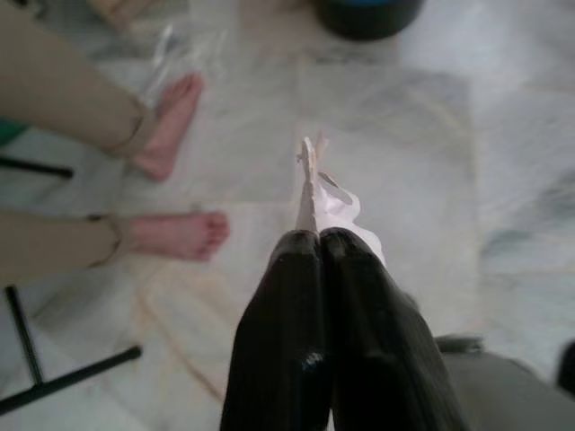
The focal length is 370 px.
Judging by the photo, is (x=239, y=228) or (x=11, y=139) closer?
(x=239, y=228)

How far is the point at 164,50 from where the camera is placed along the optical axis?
0.820 m

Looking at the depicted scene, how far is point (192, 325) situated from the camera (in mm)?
687

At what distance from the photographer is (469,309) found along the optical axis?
60.0cm

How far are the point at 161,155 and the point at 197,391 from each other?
1.486 feet

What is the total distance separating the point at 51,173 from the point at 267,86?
1.691ft

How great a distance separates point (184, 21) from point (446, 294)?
2.608 feet

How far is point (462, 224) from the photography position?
62.6 centimetres

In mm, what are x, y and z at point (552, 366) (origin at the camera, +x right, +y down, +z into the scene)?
(412, 241, 567)

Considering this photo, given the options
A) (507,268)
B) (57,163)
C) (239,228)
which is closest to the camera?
(507,268)

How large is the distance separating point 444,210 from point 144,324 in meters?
0.606

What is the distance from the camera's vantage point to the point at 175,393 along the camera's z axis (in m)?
0.669

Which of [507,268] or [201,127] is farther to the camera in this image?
[201,127]

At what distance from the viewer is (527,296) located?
589 mm

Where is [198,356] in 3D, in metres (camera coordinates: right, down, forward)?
(-0.170, 0.267, 0.673)

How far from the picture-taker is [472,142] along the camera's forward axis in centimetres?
65.1

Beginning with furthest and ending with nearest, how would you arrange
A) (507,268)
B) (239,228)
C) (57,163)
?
1. (57,163)
2. (239,228)
3. (507,268)

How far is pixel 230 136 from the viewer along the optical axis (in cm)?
75.1

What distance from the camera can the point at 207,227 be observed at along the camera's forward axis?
2.298ft

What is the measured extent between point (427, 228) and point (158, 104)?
0.601 meters

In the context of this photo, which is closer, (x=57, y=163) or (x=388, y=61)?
(x=388, y=61)

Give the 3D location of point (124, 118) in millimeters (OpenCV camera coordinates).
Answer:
(-269, -153, 592)

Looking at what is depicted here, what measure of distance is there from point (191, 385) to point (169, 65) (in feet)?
2.198
